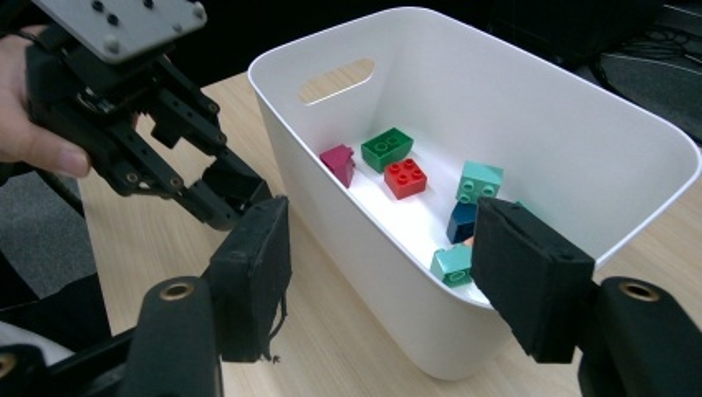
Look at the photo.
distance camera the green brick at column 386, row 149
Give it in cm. Approx. 37.8 centimetres.
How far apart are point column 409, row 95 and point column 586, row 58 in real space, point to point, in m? Approx. 1.631 metres.
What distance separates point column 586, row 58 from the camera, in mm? Approx. 1576 millimetres.
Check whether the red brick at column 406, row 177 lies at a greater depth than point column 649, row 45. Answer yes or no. No.
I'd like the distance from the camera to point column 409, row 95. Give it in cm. Approx. 37.7 centimetres.
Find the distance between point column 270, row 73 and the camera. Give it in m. Approx. 0.291 metres.
